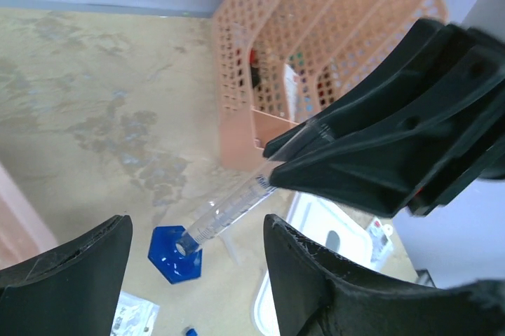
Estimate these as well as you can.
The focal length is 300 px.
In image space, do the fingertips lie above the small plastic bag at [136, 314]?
Yes.
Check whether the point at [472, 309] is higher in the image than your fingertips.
No.
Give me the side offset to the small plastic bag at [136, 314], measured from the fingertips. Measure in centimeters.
Approximately 8.2 cm left.
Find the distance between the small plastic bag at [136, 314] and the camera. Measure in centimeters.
I'd say 35.3 cm.
